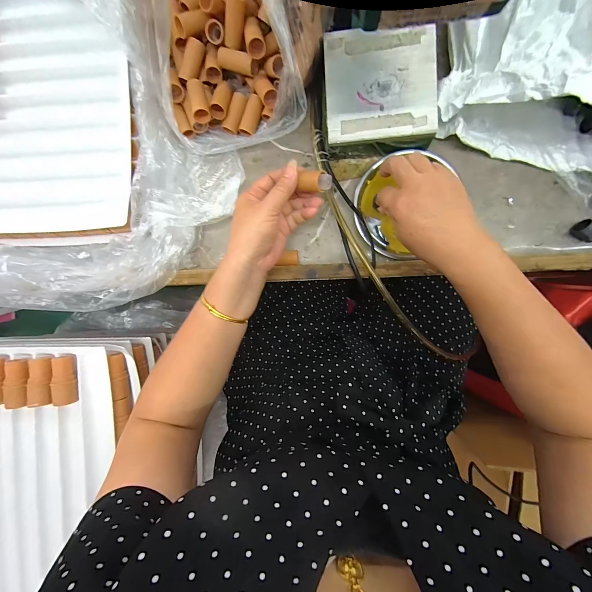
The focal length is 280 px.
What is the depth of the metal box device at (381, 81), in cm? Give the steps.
Edge pixels: (392, 29), (393, 150)
Physical span: about 14.3 cm
Span in the image = sqrt((393 - 392)^2 + (150 - 29)^2) = 121 px
Distance = focal length * physical span / span in the image = 280 * 14.3 / 121 = 33.1 cm
